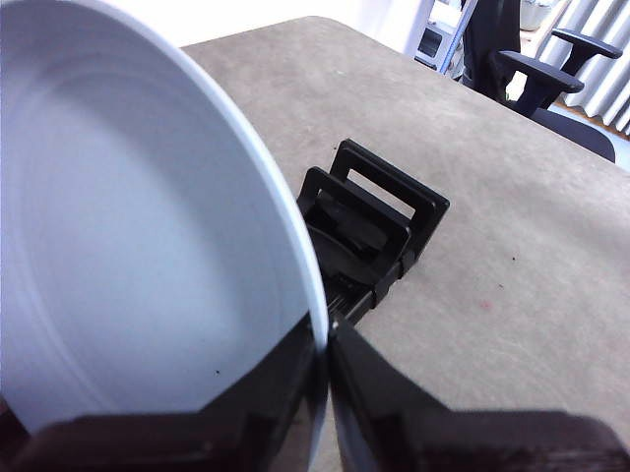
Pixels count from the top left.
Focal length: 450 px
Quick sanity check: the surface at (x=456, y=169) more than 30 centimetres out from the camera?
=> Yes.
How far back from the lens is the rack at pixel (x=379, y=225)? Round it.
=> Looking through the camera, the rack at pixel (x=379, y=225) is about 38 centimetres away.
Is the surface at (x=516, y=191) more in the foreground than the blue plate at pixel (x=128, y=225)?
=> No.
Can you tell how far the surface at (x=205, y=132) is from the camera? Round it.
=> The photo places the surface at (x=205, y=132) at a depth of 13 centimetres.
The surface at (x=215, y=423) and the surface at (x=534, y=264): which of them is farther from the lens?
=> Between the surface at (x=534, y=264) and the surface at (x=215, y=423), the one that lies farther from the camera is the surface at (x=534, y=264).
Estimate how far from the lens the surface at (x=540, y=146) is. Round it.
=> The z-distance from the camera to the surface at (x=540, y=146) is 71 centimetres.
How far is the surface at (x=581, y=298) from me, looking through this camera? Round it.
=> Looking through the camera, the surface at (x=581, y=298) is about 47 centimetres away.
